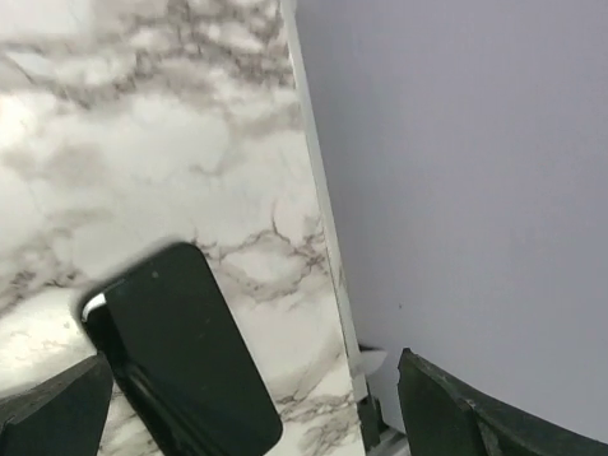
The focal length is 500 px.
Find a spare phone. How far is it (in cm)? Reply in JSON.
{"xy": [188, 362], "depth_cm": 27.8}
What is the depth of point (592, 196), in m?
0.234
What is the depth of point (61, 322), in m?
0.241
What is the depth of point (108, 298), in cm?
24.7
